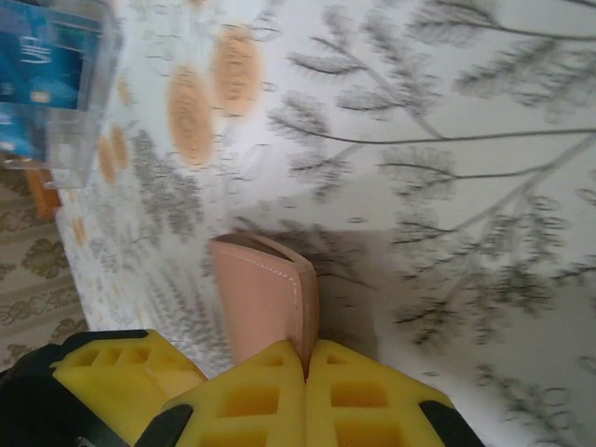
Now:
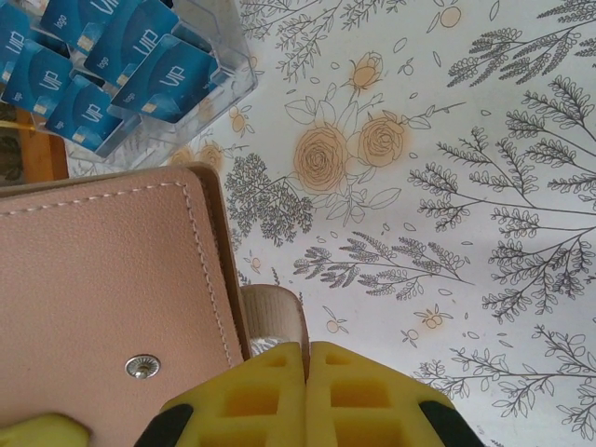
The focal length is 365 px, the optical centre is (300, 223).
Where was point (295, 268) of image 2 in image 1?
[203, 269]
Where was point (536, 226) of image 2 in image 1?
[452, 176]
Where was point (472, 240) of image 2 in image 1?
[362, 214]
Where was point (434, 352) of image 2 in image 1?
hidden
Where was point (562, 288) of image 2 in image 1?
[513, 295]
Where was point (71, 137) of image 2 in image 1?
out of view
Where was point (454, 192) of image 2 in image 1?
[325, 134]
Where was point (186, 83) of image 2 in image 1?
[56, 57]
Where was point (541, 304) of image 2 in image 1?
[482, 326]
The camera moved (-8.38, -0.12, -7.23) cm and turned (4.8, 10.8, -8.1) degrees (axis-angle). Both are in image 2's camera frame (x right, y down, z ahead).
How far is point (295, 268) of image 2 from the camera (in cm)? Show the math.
Same point in image 1: (203, 269)
Lens distortion: small
With the camera's turn undone = (203, 269) rotated by (-4.8, -10.8, 8.1) degrees = (114, 284)
Parallax in x = 114 − 295 = -181 px
Pixels from centre = 114 − 300 = -186 px
Depth = (focal length × move right − pixels from centre × move ahead) / parallax = (365 × (-8.38) − (-186) × (-7.23)) / (-181) = (-3058.7 − 1344.78) / (-181) = -4403.48 / (-181) = 24.3 cm
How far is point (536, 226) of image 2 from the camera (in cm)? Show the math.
Same point in image 1: (452, 176)
Lens distortion: small
With the camera's turn undone = (452, 176) rotated by (-4.8, -10.8, 8.1) degrees = (379, 224)
Parallax in x = 379 − 536 = -157 px
Pixels from centre = 379 − 300 = 79 px
Depth = (focal length × move right − pixels from centre × move ahead) / parallax = (365 × (-8.38) − 79 × (-7.23)) / (-157) = (-3058.7 − (-571.17)) / (-157) = -2487.53 / (-157) = 15.8 cm
